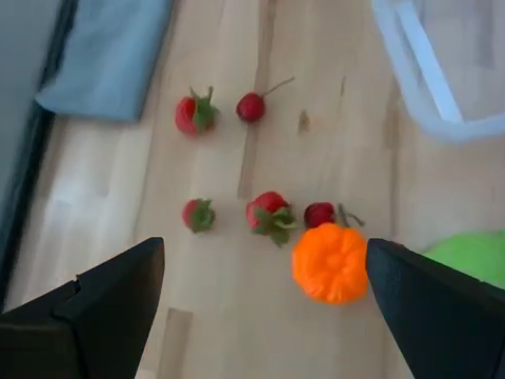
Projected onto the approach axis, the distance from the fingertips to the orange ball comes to 8.8 cm.
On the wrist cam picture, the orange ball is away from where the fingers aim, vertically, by 5.7 cm down.
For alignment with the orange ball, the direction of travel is right.
